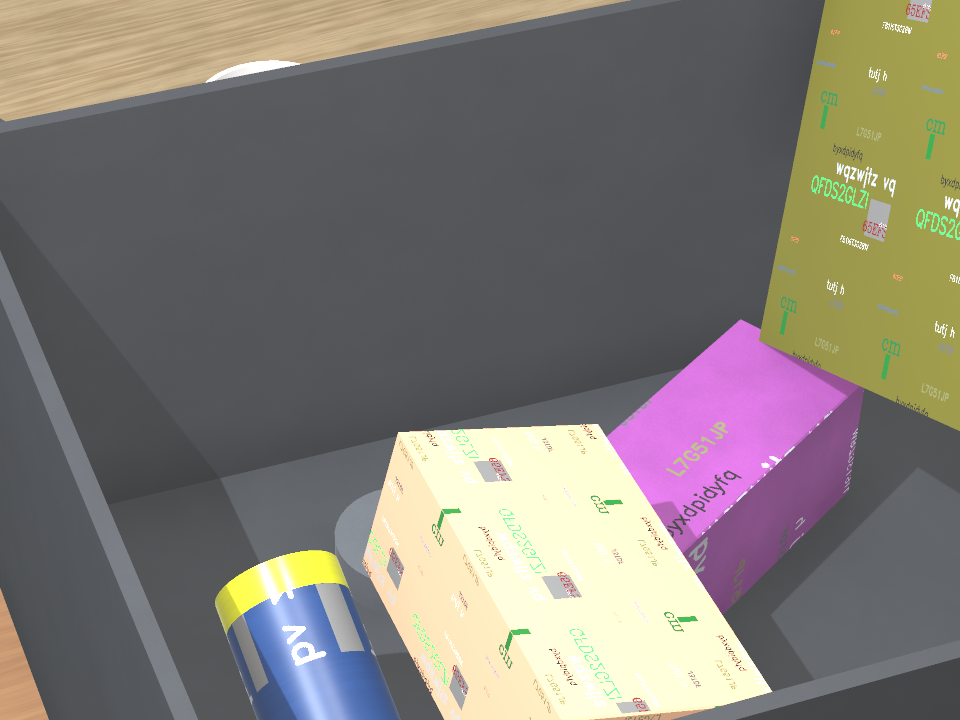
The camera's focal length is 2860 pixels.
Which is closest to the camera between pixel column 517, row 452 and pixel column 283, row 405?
Pixel column 517, row 452.
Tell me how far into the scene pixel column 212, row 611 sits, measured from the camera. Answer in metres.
1.26 m.
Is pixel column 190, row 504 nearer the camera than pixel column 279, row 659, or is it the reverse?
Pixel column 279, row 659.
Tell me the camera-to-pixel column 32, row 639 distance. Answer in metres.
1.21 m.
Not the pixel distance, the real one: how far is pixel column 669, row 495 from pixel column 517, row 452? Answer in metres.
0.12 m.
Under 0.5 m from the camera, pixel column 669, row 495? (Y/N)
N.
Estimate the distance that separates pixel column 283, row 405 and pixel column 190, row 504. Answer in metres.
0.06 m.
